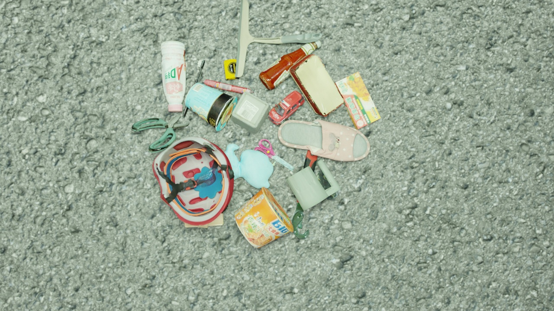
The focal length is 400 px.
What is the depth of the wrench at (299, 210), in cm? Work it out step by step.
Edge pixels: (309, 150), (299, 239)
Physical span across the view ≈ 26.4 cm
Span in pixels = √((309 - 299)² + (239 - 150)²) = 90 px
Distance = focal length × physical span / span in pixels = 400 × 26.4 / 90 = 117.3 cm
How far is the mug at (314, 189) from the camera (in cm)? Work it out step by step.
Edge pixels: (294, 195), (331, 173)
Physical span across the view ≈ 12.2 cm
Span in pixels = √((331 - 294)² + (195 - 173)²) = 43 px
Distance = focal length × physical span / span in pixels = 400 × 12.2 / 43 = 113.5 cm
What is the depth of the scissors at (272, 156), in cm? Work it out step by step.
Edge pixels: (255, 147), (293, 169)
Physical span across the view ≈ 13.1 cm
Span in pixels = √((293 - 255)² + (169 - 147)²) = 44 px
Distance = focal length × physical span / span in pixels = 400 × 13.1 / 44 = 119.1 cm
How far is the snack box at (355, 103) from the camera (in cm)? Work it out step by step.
Edge pixels: (346, 77), (369, 124)
Physical span across the view ≈ 15.7 cm
Span in pixels = √((369 - 346)² + (124 - 77)²) = 52 px
Distance = focal length × physical span / span in pixels = 400 × 15.7 / 52 = 120.8 cm
